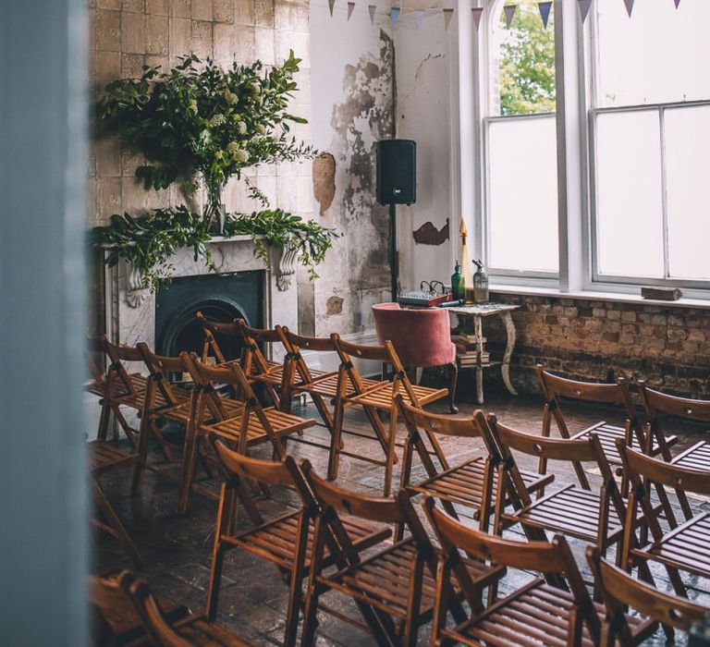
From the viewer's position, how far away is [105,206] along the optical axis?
253 inches

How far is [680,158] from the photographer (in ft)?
23.1

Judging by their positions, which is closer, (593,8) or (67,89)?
(67,89)

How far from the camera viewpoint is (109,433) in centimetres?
645

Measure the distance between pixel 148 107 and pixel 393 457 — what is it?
327 cm

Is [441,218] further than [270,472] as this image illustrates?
Yes

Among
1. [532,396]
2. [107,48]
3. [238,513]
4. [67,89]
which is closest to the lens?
[67,89]

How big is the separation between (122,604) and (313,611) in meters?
0.84

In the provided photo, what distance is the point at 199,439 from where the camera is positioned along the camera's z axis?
197 inches

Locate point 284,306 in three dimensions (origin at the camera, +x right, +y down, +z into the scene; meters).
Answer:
(-0.62, -0.15, 7.50)

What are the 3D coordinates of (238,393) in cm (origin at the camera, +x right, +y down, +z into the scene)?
(-77, 46, 569)

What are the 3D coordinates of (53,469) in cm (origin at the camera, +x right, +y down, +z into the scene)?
(-20, 10, 56)

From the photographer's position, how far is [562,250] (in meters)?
7.59

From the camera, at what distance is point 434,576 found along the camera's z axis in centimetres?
283

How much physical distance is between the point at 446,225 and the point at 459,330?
1046 mm

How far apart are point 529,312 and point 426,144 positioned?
205 cm

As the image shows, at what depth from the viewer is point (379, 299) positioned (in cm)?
877

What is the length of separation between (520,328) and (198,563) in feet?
14.9

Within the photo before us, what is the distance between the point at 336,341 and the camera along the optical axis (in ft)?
17.5

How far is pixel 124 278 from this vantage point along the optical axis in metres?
6.34

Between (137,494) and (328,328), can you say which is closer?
(137,494)

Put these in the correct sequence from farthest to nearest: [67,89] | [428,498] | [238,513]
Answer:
[238,513] > [428,498] > [67,89]

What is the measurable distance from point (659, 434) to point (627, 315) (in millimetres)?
3068
